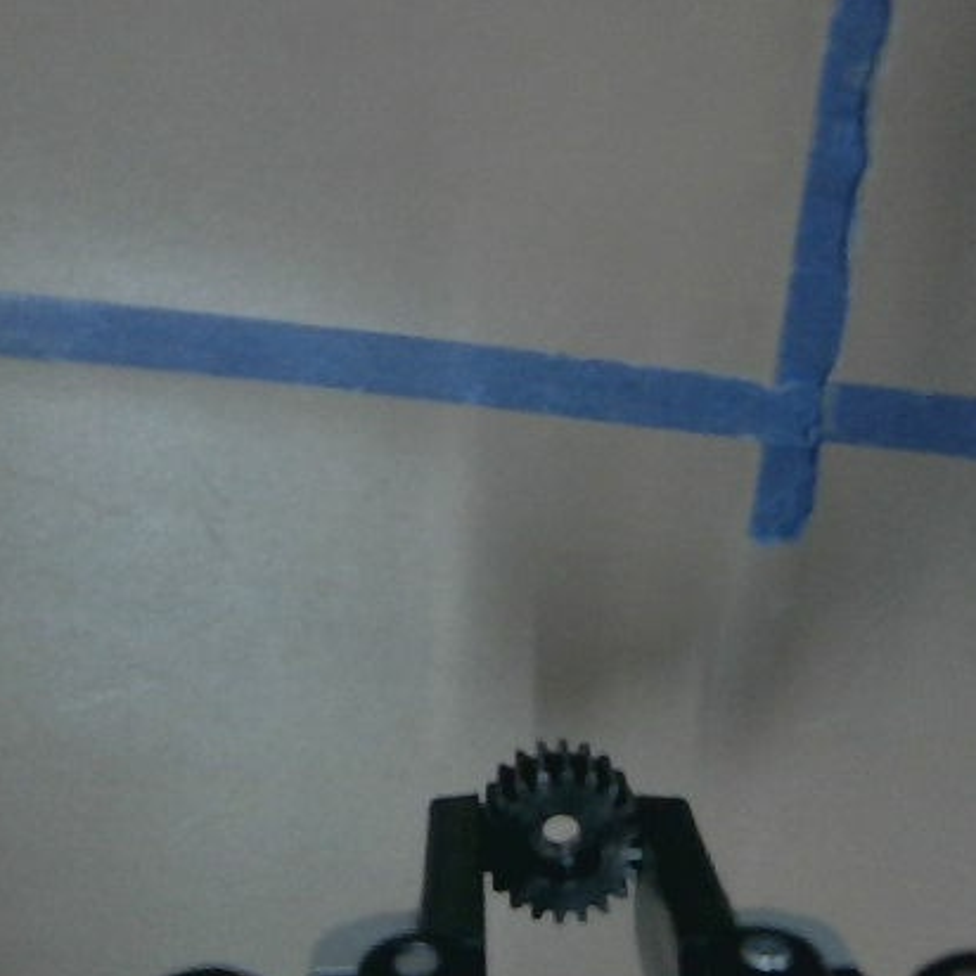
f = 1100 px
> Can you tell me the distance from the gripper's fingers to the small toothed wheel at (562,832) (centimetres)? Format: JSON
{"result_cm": 1.7}
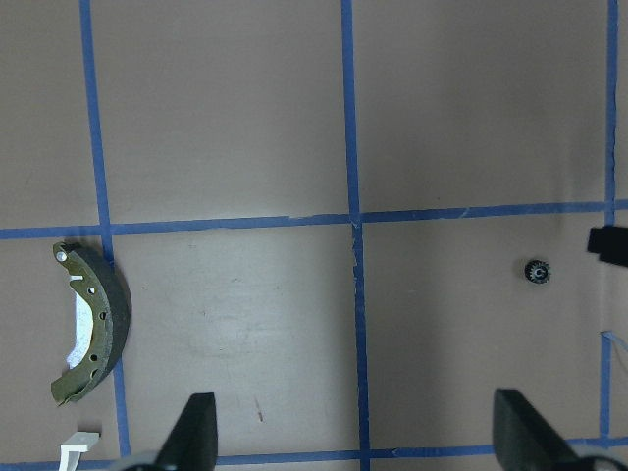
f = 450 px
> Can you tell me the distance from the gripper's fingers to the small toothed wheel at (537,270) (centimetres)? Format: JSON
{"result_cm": 33.7}
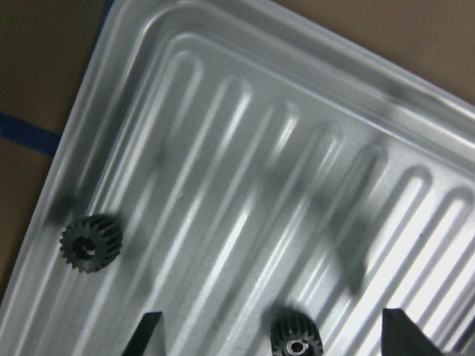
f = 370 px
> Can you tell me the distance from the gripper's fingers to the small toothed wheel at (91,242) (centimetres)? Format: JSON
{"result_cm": 8.2}
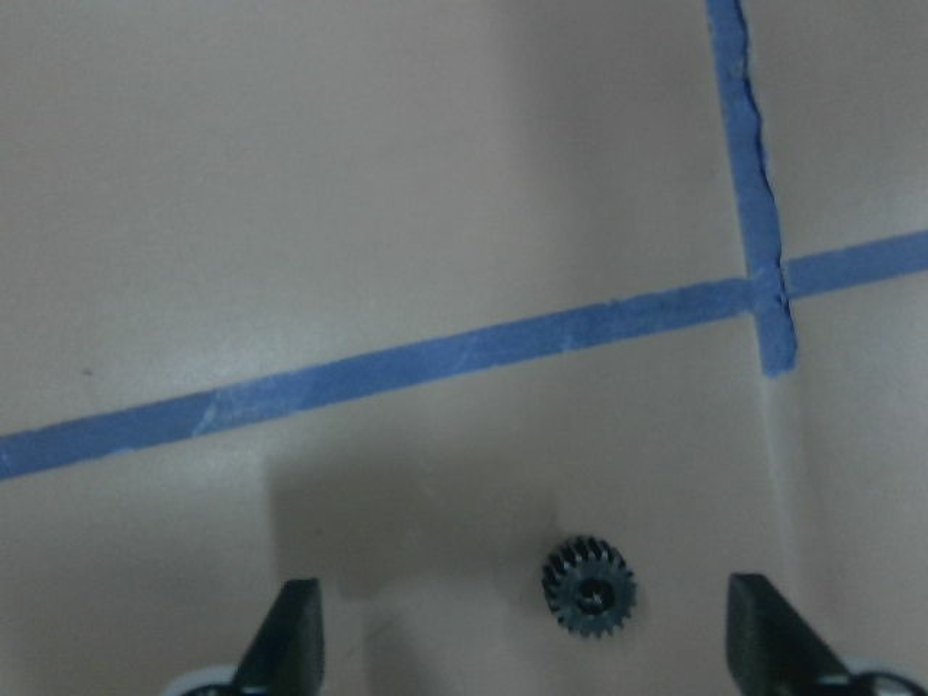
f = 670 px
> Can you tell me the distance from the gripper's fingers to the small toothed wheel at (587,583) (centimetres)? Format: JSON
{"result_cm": 1.8}
